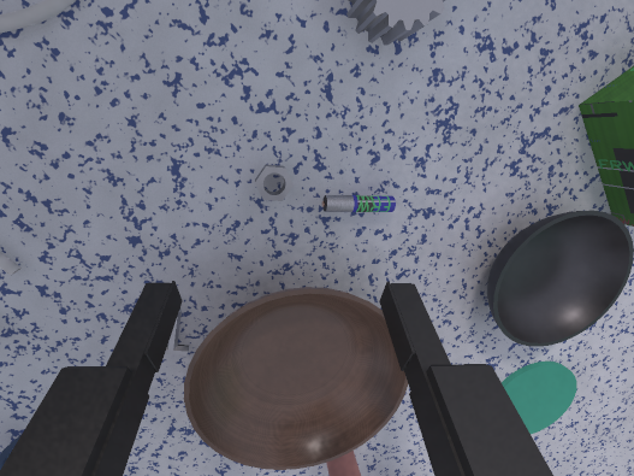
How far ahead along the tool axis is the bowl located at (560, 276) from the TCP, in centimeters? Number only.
5.3
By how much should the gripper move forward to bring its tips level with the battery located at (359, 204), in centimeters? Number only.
5.4
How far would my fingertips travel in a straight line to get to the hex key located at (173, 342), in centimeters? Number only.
10.3
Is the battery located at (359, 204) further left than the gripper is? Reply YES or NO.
NO
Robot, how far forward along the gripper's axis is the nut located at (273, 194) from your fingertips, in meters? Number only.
0.053
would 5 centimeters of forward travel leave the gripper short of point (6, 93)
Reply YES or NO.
YES
